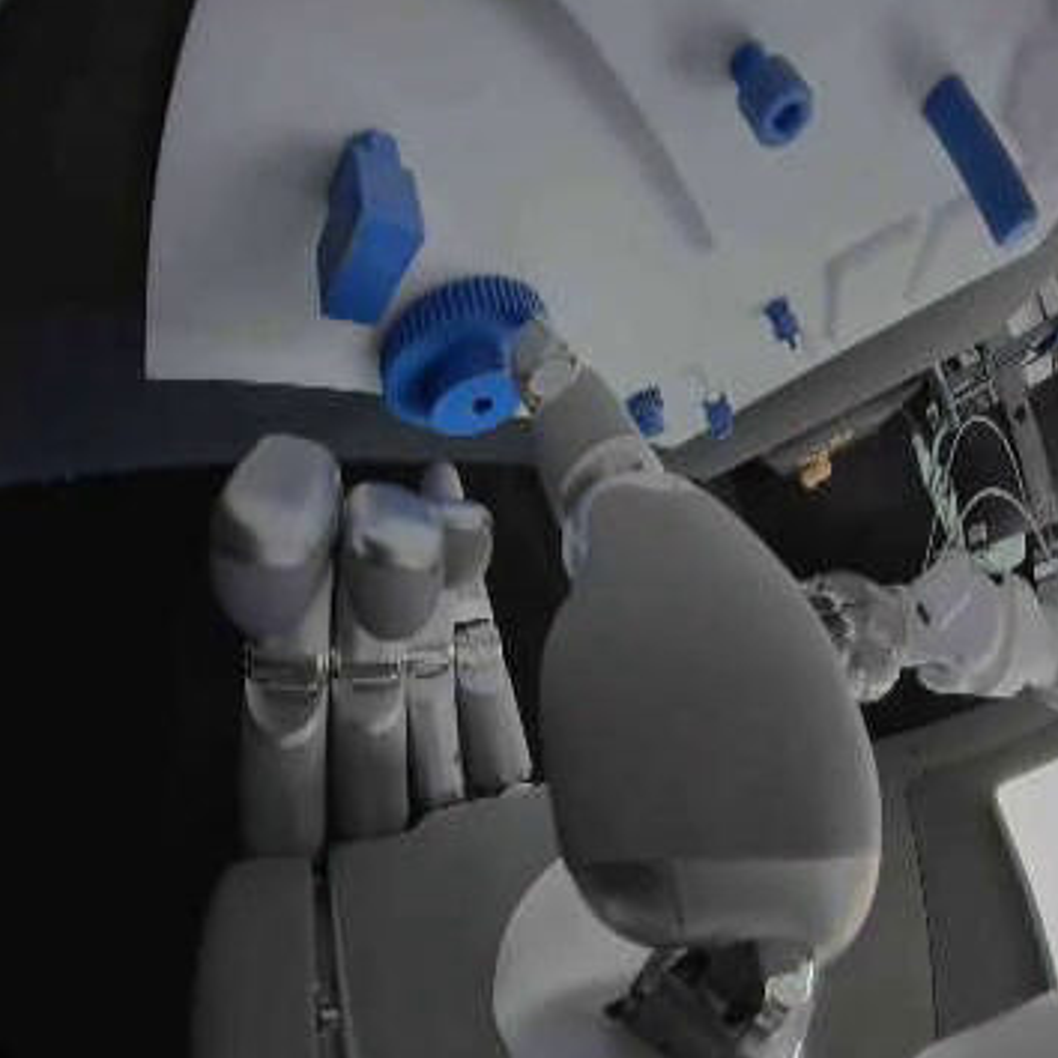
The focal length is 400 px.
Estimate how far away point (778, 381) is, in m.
0.292
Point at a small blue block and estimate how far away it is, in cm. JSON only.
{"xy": [372, 231], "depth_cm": 5.6}
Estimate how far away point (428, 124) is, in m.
0.063
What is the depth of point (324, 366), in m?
0.117
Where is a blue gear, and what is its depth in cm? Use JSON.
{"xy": [446, 363], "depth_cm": 11.7}
